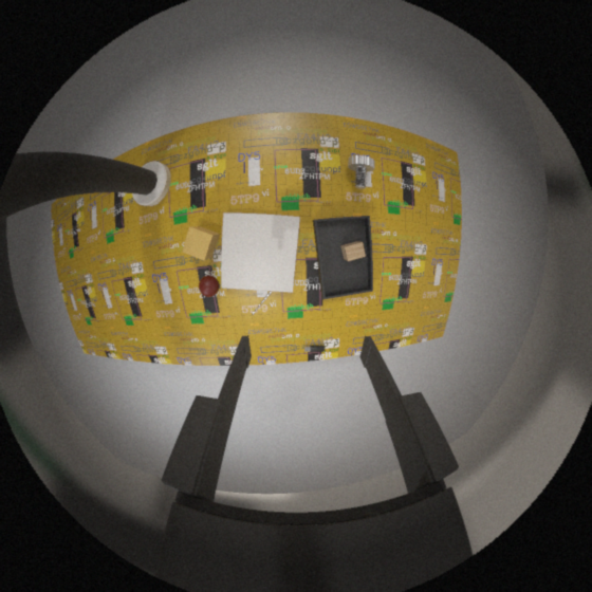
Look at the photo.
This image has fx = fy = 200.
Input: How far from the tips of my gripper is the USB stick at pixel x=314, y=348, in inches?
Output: 10.9
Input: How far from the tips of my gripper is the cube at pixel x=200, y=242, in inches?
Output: 9.7
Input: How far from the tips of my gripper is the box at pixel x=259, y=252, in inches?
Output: 8.4
